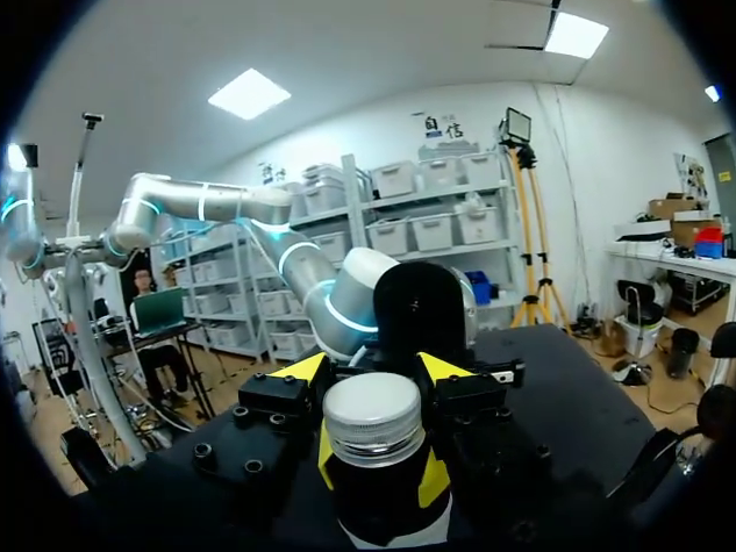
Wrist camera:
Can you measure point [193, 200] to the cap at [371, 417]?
0.61 m
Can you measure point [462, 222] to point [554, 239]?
1.00 m
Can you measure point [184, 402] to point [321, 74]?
2.97 m
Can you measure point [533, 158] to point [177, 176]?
4.29 m
